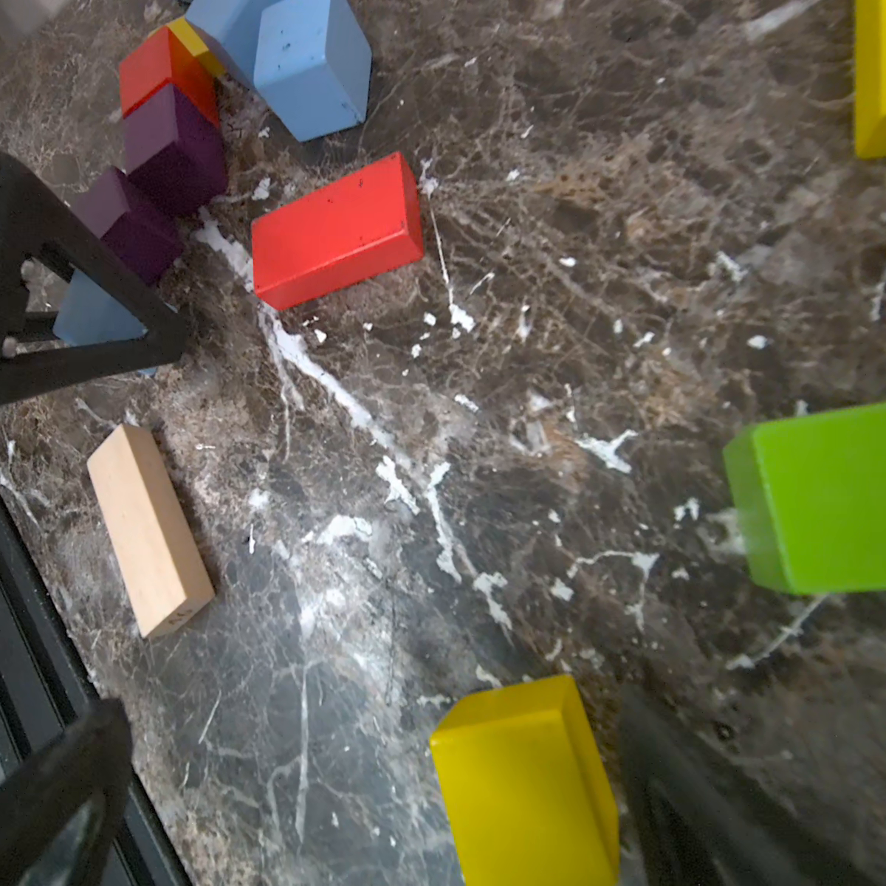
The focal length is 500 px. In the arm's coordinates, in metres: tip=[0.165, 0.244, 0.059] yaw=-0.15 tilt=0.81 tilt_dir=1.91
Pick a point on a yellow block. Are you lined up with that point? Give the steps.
Yellow block: pixel (525, 783)
Where the gripper would land if it went straight down: (453, 672)
Offset right in the image ≈ 0.023 m
Offset up in the image ≈ -0.013 m
Image right, in the arm's axes = (cos(yaw), sin(yaw)) = (cos(-0.15), sin(-0.15)) = (0.989, -0.149)
Image up, in the arm's axes = (-sin(yaw), cos(yaw)) = (0.149, 0.989)
Move = offset right · image right + offset up · image up = 0.023 · (0.989, -0.149) + (-0.013) · (0.149, 0.989) = (0.021, -0.016) m
Goal = tip + move = (0.165, 0.244) + (0.021, -0.016) = (0.186, 0.228) m
Length of the move = √(0.021² + (-0.016)²) = 0.026 m
Lined up (within 0.02 m)? 0.026 ≥ 0.02, so no
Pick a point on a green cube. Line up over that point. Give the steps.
Green cube: pixel (870, 491)
Where the gripper would land if it went straight down: (453, 672)
Offset right in the image ≈ 0.084 m
Offset up in the image ≈ 0.039 m
Image right, in the arm's axes = (cos(yaw), sin(yaw)) = (cos(-0.15), sin(-0.15)) = (0.989, -0.149)
Image up, in the arm's axes = (-sin(yaw), cos(yaw)) = (0.149, 0.989)
Move = offset right · image right + offset up · image up = 0.084 · (0.989, -0.149) + 0.039 · (0.149, 0.989) = (0.089, 0.026) m
Goal = tip + move = (0.165, 0.244) + (0.089, 0.026) = (0.254, 0.270) m
Length of the move = √(0.089² + 0.026²) = 0.093 m
Lined up before the move (within 0.02 m)? 0.093 ≥ 0.02, so no
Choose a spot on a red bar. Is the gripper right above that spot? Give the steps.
Red bar: pixel (333, 229)
Where the gripper would land if it went straight down: (453, 672)
Offset right in the image ≈ -0.033 m
Offset up in the image ≈ 0.129 m
Image right, in the arm's axes = (cos(yaw), sin(yaw)) = (cos(-0.15), sin(-0.15)) = (0.989, -0.149)
Image up, in the arm's axes = (-sin(yaw), cos(yaw)) = (0.149, 0.989)
Move = offset right · image right + offset up · image up = -0.033 · (0.989, -0.149) + 0.129 · (0.149, 0.989) = (-0.013, 0.132) m
Goal = tip + move = (0.165, 0.244) + (-0.013, 0.132) = (0.152, 0.376) m
Length of the move = √((-0.013)² + 0.132²) = 0.133 m
Lined up (within 0.02 m)? 0.133 ≥ 0.02, so no
